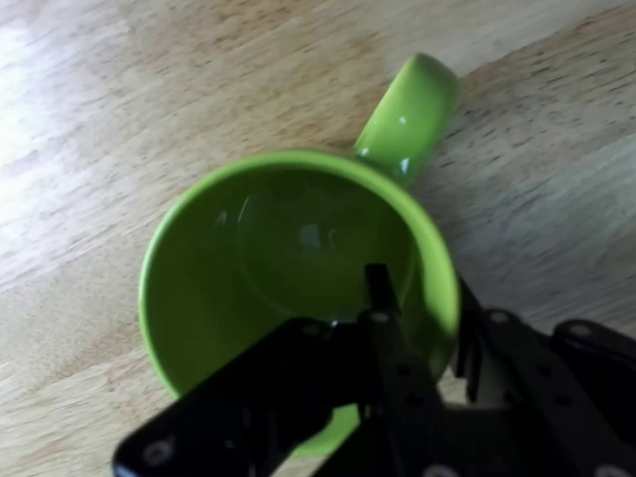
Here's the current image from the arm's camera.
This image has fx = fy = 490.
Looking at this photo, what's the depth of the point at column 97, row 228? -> 0.227 m.
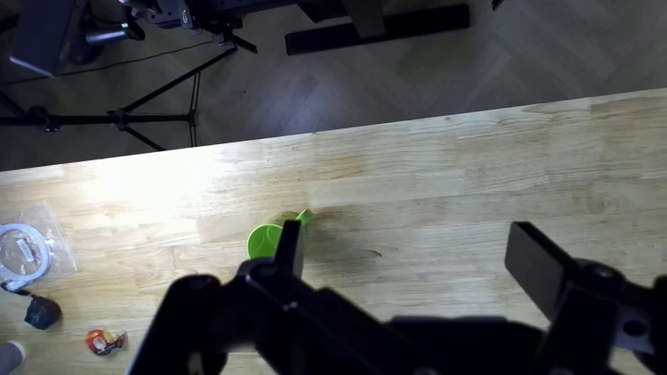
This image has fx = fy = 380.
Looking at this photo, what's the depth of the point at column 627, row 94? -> 0.592 m.
